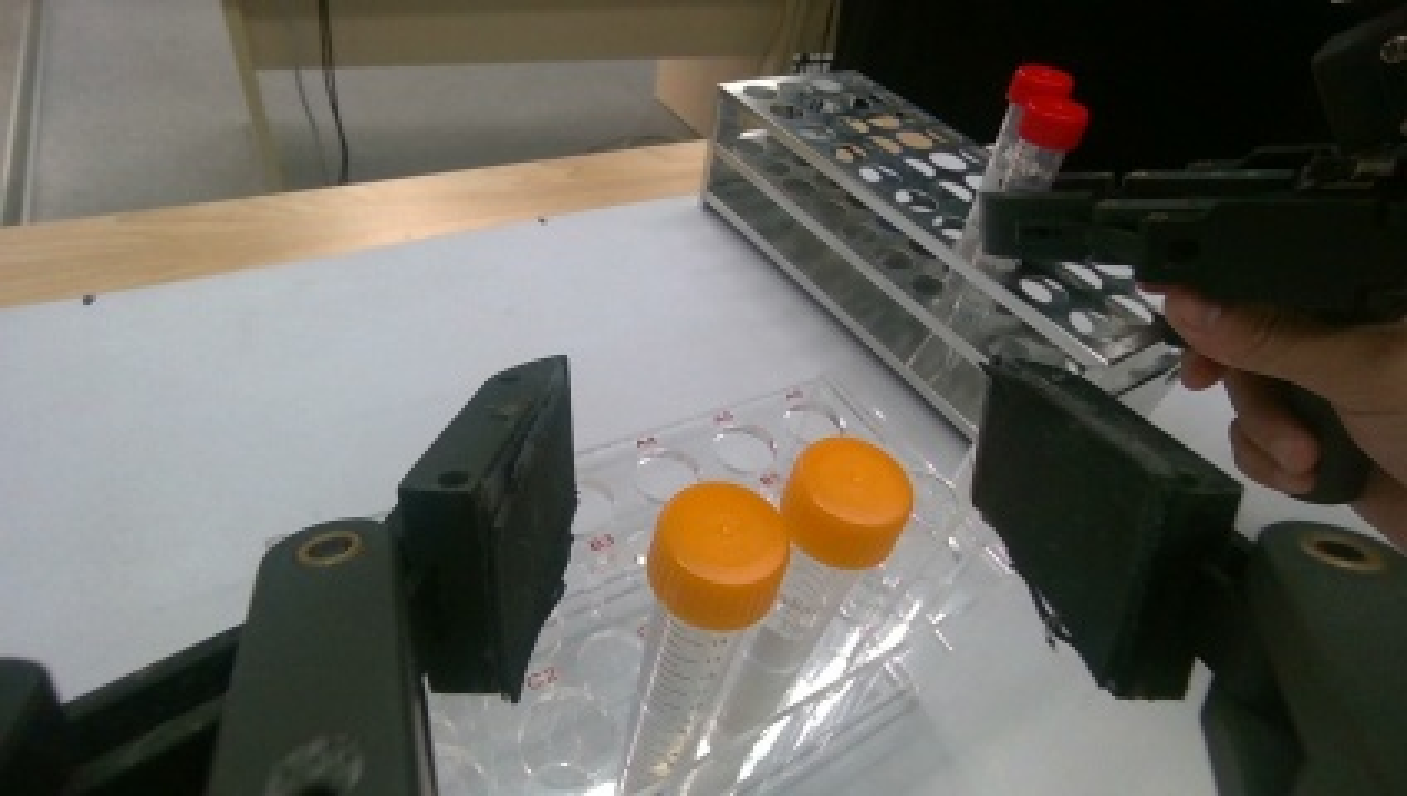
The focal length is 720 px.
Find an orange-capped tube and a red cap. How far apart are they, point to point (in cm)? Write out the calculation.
Orange-capped tube: pixel (721, 548), depth ≈ 10.6 cm
Red cap: pixel (1056, 117), depth ≈ 24.9 cm
Gap in the image plane ≈ 17.0 cm
Depth gap = 24.9 - 10.6 = 14.3 cm
Straight-line distance = sqrt(gap in the image plane^2 + depth gap^2) = sqrt(17.0^2 + 14.3^2) = 22.2 cm
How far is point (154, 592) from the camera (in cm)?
21.0
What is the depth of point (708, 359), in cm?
32.9
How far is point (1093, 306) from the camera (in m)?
0.270
